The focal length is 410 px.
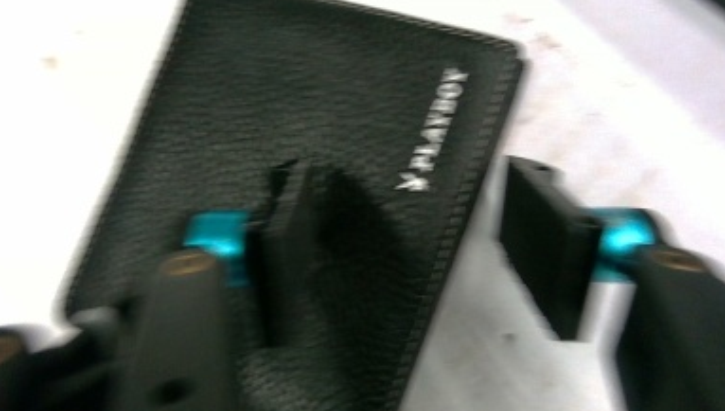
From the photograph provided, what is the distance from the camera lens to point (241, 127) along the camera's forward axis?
105 millimetres

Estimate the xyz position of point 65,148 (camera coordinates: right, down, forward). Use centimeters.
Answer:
(-10.2, -1.9, 14.3)

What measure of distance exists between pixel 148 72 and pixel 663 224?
0.515 ft

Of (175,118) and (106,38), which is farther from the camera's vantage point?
(106,38)

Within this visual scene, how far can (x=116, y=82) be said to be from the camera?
0.14 meters

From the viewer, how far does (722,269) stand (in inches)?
3.55

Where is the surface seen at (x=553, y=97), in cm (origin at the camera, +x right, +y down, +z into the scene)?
(4.9, -2.8, 10.5)

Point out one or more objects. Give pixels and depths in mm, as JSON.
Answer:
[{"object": "black leather wallet", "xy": [286, 156], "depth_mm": 101}]

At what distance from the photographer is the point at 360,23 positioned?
0.11 meters

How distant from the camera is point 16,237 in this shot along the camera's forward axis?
0.467ft

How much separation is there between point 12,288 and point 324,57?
130 millimetres

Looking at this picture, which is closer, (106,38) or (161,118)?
(161,118)

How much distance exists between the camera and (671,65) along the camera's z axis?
0.10 metres

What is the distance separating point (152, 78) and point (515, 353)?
4.70 inches

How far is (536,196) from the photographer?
76 mm

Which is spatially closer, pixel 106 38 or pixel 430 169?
pixel 430 169

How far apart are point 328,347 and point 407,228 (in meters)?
0.04

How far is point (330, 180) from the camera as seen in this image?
10.1 centimetres
